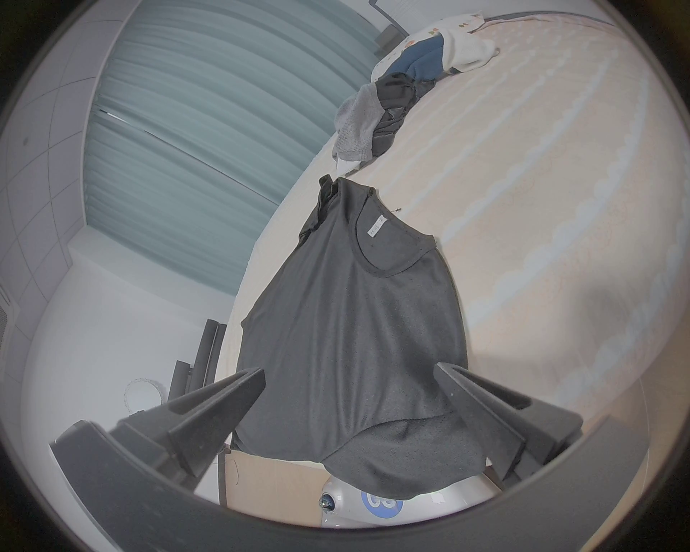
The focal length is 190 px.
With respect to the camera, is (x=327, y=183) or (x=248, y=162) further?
(x=248, y=162)

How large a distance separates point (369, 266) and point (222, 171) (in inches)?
72.88

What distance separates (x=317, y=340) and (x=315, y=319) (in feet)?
0.104

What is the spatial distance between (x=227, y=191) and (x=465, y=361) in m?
2.029

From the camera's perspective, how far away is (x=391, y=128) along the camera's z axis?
32.9 centimetres

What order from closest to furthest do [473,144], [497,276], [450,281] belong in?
1. [497,276]
2. [450,281]
3. [473,144]

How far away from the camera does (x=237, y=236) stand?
1870 millimetres

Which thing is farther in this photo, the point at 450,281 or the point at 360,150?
the point at 360,150

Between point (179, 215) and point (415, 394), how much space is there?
246.5 cm

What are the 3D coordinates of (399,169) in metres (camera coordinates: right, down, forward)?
(0.088, -0.169, 0.266)

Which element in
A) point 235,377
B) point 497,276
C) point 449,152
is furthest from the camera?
point 449,152

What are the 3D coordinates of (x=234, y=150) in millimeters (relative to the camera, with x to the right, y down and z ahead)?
(-937, -1068, 1256)

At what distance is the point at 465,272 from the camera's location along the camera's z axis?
5.26 inches

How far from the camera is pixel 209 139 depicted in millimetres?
1138

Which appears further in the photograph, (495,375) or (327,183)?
(327,183)

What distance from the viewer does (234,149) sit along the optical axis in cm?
125.0

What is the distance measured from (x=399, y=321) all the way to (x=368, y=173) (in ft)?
1.018

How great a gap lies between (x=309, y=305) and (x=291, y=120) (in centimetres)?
158.1

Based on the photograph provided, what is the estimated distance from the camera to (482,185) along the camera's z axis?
14.5 centimetres

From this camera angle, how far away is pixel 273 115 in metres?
1.117

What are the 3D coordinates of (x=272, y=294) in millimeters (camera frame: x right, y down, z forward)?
(-190, 48, 473)

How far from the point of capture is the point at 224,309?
7.621 feet

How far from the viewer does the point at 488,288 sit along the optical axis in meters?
0.115
